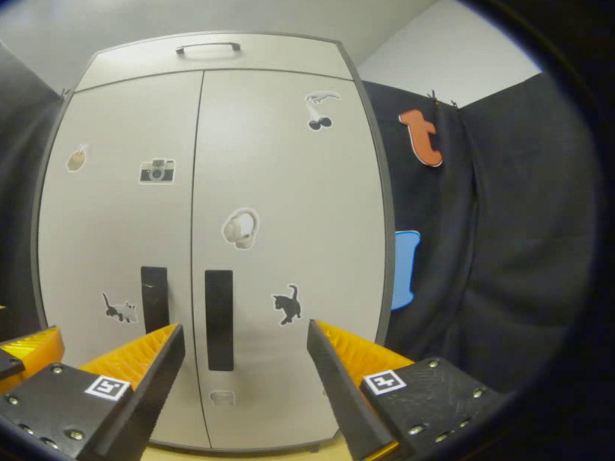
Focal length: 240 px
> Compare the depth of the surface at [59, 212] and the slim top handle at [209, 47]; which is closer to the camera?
The surface at [59, 212].
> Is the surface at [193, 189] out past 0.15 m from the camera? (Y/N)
Y.
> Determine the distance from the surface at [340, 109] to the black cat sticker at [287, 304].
0.333 m.
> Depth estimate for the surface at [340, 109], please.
0.336 m.
